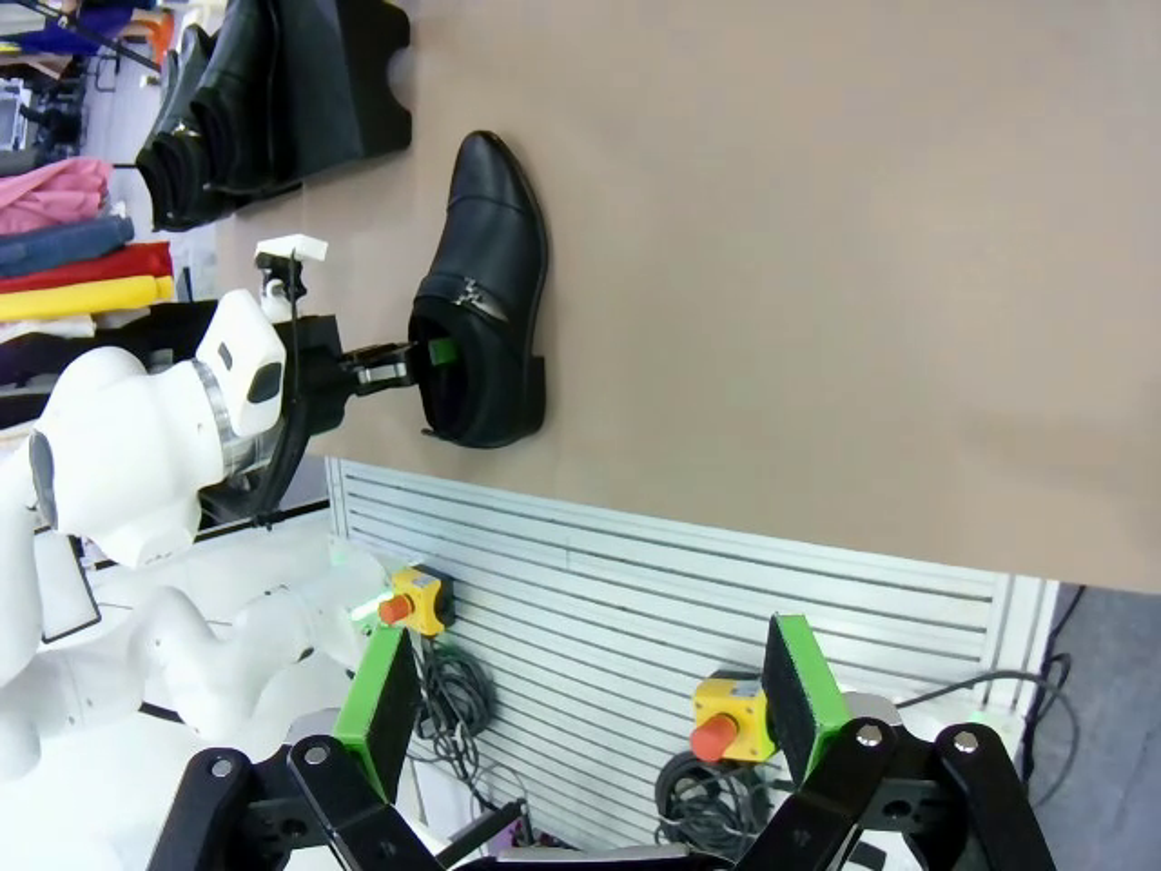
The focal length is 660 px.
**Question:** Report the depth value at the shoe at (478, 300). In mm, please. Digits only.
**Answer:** 498

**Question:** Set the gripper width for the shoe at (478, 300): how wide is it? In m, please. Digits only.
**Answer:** 0.099

